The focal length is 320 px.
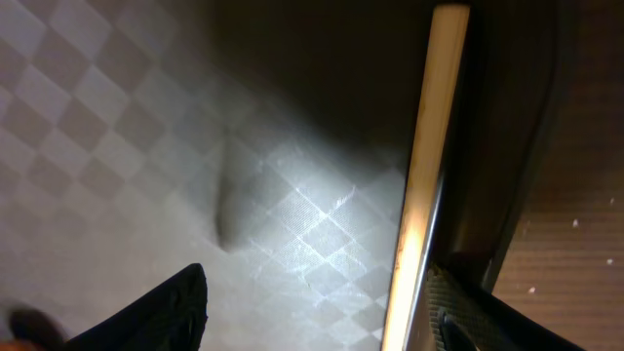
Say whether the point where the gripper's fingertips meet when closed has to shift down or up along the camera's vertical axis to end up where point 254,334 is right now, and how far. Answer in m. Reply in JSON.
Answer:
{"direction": "down", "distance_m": 0.030}

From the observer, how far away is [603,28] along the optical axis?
7.1 cm

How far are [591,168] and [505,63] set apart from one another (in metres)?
0.041

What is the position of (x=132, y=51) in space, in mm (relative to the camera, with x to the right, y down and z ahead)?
(-45, -31, 80)

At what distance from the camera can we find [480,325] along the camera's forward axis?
0.224ft

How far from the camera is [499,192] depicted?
0.090 m

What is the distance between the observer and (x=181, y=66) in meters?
0.081

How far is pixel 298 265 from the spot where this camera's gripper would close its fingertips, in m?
0.014

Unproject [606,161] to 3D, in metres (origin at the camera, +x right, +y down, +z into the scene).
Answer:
(0.080, -0.003, 0.085)

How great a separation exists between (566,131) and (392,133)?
4.5 centimetres

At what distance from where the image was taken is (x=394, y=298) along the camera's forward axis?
0.107 meters

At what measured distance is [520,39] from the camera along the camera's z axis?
7.2 cm

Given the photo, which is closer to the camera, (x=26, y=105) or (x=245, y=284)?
(x=26, y=105)

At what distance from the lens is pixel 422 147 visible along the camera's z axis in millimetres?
81

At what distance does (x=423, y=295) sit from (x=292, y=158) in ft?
0.213

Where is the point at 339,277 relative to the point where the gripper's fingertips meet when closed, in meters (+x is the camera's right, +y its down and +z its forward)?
(0.011, 0.001, 0.014)

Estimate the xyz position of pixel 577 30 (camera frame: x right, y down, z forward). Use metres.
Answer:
(0.061, -0.033, 0.072)

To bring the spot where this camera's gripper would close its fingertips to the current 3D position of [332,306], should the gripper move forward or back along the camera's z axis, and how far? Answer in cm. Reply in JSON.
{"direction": "forward", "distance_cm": 2.0}

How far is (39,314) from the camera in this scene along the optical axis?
0.133 meters

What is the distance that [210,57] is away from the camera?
0.260ft

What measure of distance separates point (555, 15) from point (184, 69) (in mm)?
88

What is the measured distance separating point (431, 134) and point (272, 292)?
3.07 inches

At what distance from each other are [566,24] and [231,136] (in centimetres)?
8.5

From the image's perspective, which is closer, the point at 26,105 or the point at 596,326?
the point at 26,105

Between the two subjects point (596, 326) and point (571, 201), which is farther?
point (596, 326)
